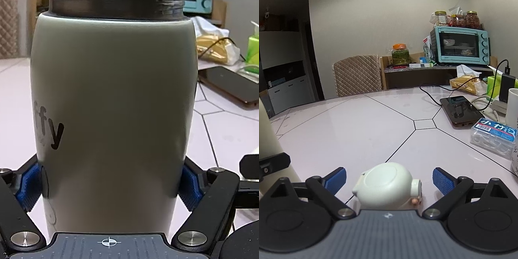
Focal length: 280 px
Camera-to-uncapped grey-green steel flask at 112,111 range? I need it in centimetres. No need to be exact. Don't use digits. Eight centimetres
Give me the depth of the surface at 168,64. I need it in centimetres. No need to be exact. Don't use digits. Eight centimetres
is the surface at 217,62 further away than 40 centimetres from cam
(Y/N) Y
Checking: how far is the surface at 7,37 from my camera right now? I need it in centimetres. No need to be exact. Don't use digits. One hundred eleven centimetres
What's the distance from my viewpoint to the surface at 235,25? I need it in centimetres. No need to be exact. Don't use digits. One hundred twenty centimetres
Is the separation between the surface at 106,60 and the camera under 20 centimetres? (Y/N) Y
